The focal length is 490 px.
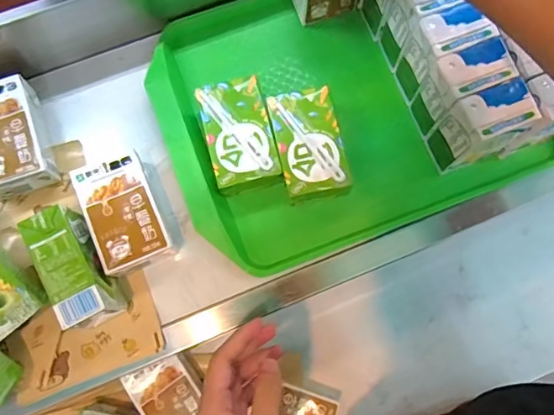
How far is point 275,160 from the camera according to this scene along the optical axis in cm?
48.4

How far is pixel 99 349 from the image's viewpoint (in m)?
0.49

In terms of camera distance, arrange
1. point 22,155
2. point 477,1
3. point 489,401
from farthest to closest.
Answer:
point 22,155, point 489,401, point 477,1

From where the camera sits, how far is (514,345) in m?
0.59

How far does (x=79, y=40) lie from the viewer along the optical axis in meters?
0.57

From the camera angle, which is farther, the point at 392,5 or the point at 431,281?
the point at 431,281

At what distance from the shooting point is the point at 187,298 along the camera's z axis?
0.50 m

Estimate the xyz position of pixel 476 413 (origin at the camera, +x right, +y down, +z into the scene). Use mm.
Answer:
(162, 167, 393)

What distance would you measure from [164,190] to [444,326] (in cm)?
37.2

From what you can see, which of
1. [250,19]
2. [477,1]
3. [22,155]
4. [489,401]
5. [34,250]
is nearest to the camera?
[477,1]

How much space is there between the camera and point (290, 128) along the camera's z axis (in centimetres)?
48.9

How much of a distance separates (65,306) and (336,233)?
26.9cm

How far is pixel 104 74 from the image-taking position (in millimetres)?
575

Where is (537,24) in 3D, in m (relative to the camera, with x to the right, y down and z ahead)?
(0.182, -0.128, 0.336)

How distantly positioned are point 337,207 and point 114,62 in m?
0.31

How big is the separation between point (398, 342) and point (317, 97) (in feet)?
1.04

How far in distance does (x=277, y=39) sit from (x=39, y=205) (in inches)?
12.22

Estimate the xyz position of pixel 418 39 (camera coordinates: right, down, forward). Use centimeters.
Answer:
(13.2, -15.8, 45.6)

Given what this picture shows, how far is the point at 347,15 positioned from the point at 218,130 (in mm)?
207

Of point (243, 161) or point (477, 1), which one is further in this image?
point (243, 161)

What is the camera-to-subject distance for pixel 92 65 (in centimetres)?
57.8

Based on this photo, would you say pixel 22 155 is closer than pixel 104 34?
Yes

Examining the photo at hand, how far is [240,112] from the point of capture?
1.613 feet
